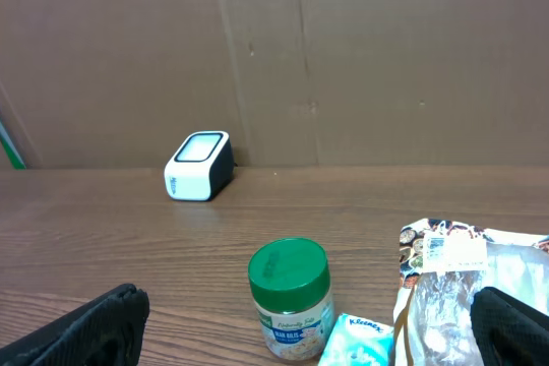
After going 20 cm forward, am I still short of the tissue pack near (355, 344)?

no

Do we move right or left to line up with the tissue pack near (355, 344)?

right

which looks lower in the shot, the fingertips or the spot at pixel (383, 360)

the spot at pixel (383, 360)

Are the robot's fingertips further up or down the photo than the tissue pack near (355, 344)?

up

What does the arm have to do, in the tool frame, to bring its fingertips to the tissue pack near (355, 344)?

right: 3.0 cm, down: 15.2 cm and forward: 11.1 cm

